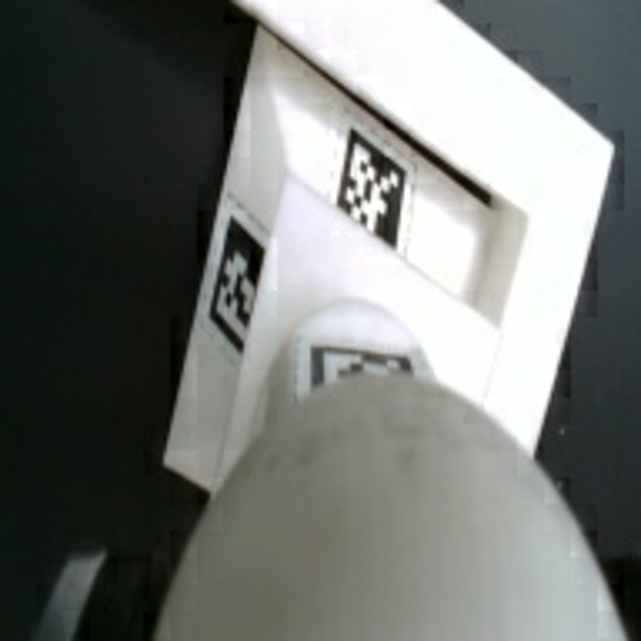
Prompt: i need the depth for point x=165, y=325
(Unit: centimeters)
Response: 18 cm

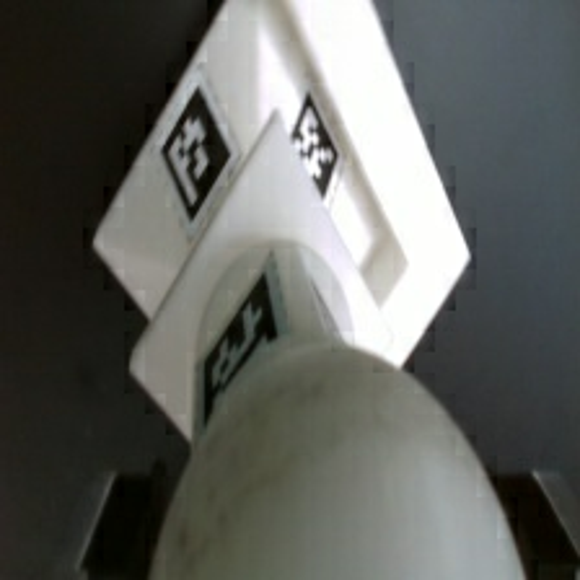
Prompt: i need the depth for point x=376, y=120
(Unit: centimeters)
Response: 15 cm

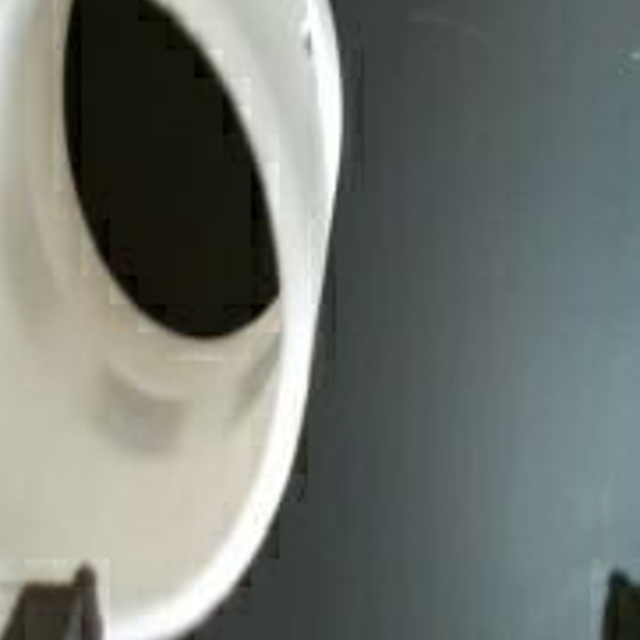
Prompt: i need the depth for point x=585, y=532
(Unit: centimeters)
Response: 21 cm

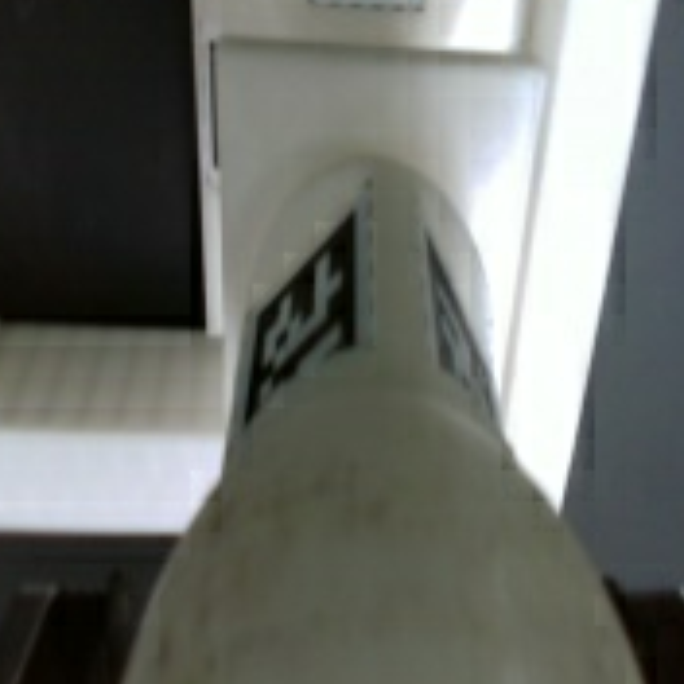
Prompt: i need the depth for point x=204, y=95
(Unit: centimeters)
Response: 16 cm

